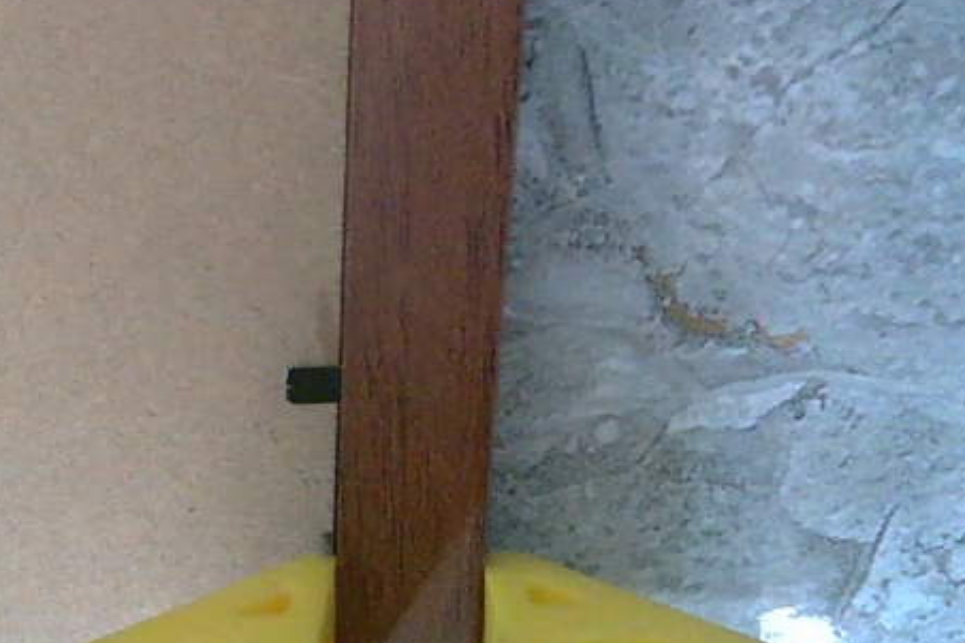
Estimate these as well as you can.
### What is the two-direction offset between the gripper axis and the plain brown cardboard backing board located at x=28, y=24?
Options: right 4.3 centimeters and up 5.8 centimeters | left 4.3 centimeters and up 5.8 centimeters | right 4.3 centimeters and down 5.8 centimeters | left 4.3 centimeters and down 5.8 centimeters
left 4.3 centimeters and up 5.8 centimeters

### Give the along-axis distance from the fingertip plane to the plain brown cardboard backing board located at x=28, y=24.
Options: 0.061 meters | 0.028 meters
0.028 meters

